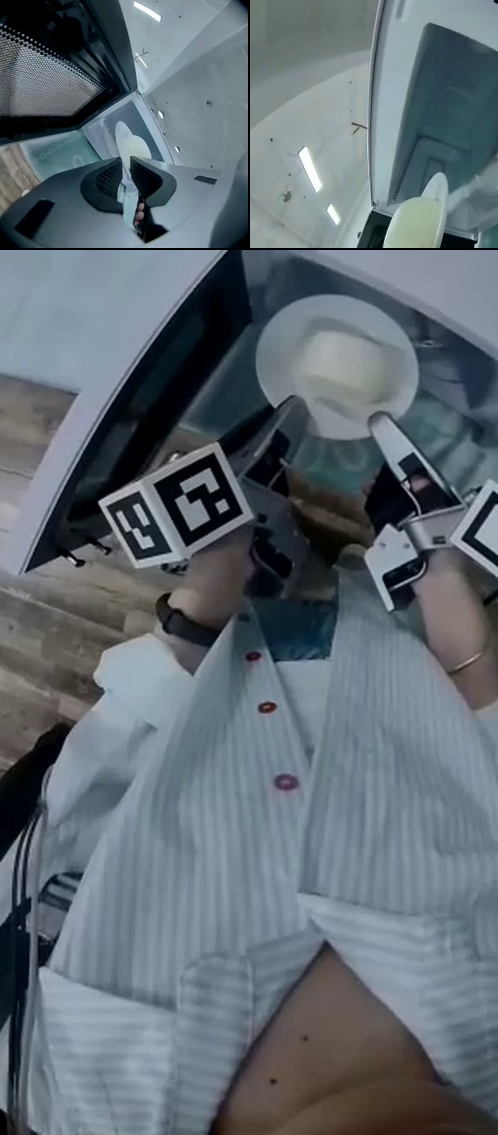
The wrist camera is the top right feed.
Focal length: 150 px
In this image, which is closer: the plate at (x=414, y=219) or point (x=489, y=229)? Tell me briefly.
Going with the plate at (x=414, y=219).
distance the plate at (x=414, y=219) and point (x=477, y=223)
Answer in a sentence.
It's about 17.6 centimeters.
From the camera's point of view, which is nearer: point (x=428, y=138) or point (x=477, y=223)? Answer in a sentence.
That would be point (x=477, y=223).
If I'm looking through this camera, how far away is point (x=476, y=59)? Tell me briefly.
27.5 centimeters from the camera.
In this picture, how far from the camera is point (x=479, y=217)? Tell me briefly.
Looks like 17.1 centimeters.
